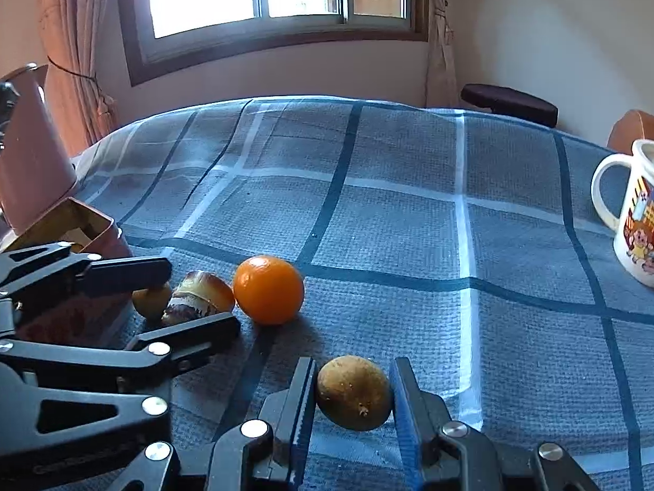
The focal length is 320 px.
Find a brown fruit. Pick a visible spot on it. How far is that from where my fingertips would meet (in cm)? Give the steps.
Where the fingertips would meet: pixel (353, 372), depth ≈ 12.9 cm
Brown fruit: pixel (355, 393), depth ≈ 10.1 cm
Forward = object depth - fingertip depth = 10.1 - 12.9 = -2.8 cm
Right of the fingertips ≈ 0.0 cm
Down from the fingertips ≈ -0.1 cm
Total distance = sqrt(forward^2 + right^2 + down^2) = sqrt((-2.8)^2 + 0.0^2 + (-0.1)^2) = 2.8 cm
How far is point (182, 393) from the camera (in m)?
0.138
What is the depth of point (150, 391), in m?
0.088
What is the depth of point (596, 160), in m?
0.233
